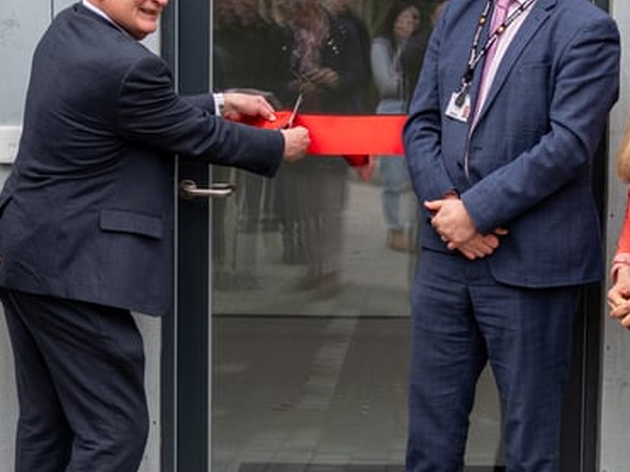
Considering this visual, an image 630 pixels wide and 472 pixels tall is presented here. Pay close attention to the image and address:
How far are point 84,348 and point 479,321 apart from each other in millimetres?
1125

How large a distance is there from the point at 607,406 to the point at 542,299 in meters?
0.50

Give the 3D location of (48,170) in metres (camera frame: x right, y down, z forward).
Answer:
(-0.71, -0.18, 3.91)

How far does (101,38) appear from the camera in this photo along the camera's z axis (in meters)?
3.89

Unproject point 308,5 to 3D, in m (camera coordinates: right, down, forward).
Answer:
(-0.02, -0.71, 4.51)

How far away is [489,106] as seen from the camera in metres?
4.11

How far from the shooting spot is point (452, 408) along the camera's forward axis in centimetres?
431

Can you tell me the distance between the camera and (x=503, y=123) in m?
4.10

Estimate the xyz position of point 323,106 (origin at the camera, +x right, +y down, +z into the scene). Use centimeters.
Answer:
(3, -40, 454)

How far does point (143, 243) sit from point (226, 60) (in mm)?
800

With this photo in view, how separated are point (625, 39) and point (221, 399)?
5.41 feet

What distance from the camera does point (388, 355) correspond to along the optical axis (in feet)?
15.2

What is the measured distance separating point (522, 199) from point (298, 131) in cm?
69

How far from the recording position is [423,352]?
432cm

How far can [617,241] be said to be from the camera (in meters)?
4.38

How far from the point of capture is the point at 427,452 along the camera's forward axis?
171 inches

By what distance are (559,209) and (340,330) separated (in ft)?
2.89

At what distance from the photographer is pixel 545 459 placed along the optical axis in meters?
4.20
